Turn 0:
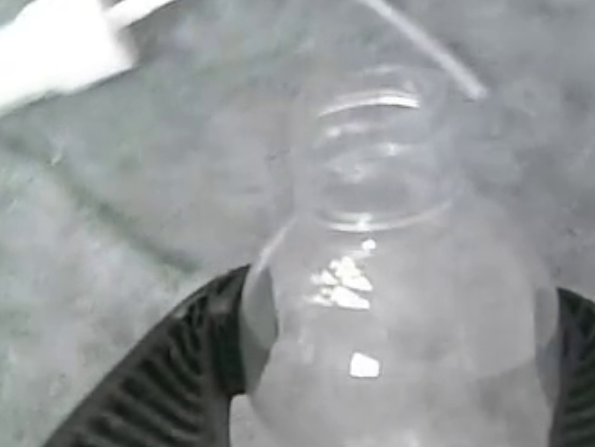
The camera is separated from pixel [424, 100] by 21.3cm.
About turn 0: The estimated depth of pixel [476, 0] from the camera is 21.1cm.
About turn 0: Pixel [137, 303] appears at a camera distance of 21.6cm.
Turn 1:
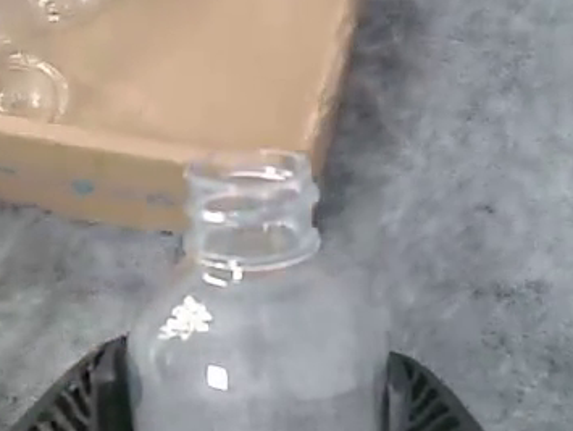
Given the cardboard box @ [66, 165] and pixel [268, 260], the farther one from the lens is the cardboard box @ [66, 165].
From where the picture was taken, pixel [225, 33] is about 26.8cm away.
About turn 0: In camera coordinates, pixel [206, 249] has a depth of 21.6cm.
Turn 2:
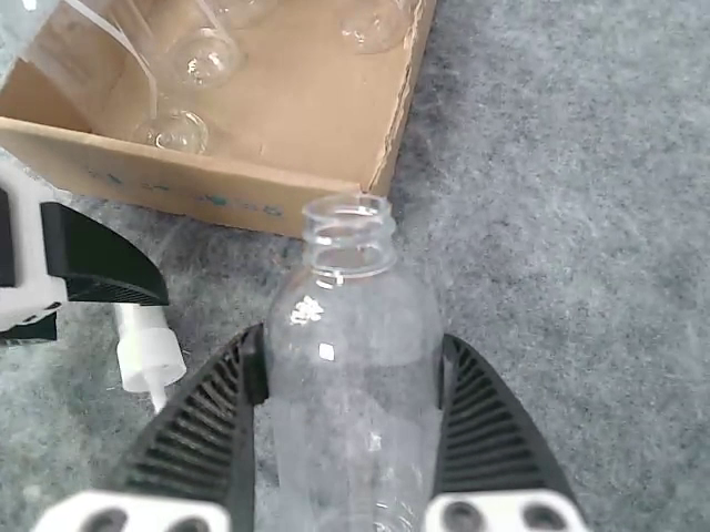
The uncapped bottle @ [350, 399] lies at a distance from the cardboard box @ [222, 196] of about 11.2cm.
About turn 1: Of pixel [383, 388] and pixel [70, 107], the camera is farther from pixel [70, 107].
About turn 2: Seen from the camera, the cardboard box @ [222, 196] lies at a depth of 19.7cm.
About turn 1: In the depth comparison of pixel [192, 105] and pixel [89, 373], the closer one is pixel [89, 373].
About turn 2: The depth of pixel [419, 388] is 12.2cm.
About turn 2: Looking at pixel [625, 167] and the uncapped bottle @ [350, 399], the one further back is pixel [625, 167].
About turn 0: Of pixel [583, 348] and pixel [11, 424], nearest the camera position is pixel [583, 348].
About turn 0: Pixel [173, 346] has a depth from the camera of 11.6cm.
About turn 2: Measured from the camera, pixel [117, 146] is 18.1cm away.
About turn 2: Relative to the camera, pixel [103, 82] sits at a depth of 25.4cm.
